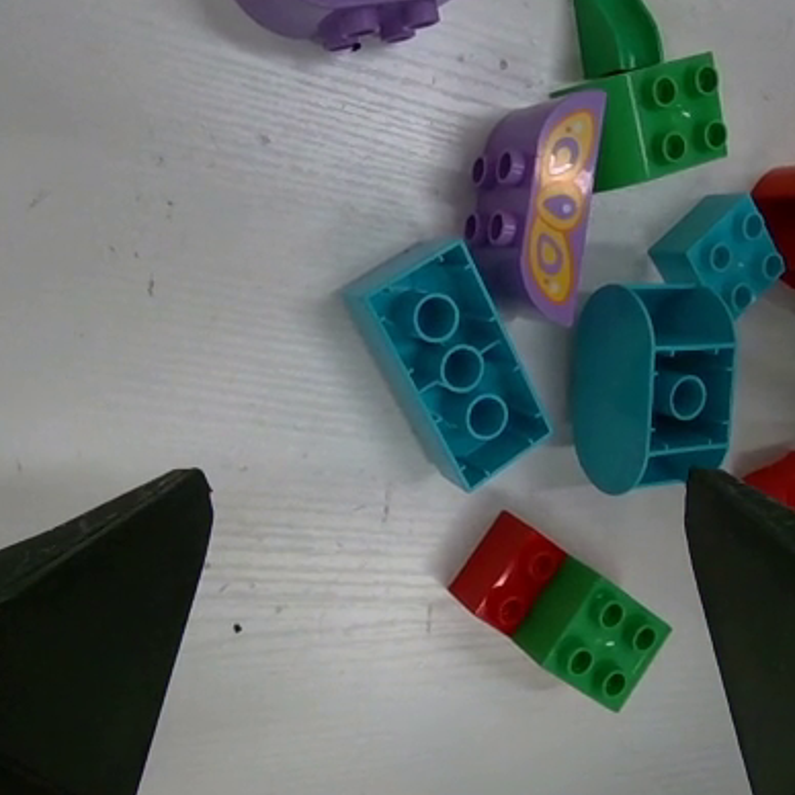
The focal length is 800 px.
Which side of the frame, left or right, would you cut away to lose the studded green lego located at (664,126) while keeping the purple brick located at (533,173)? Right.
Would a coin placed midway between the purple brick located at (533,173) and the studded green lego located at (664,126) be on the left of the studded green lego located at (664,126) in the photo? Yes.
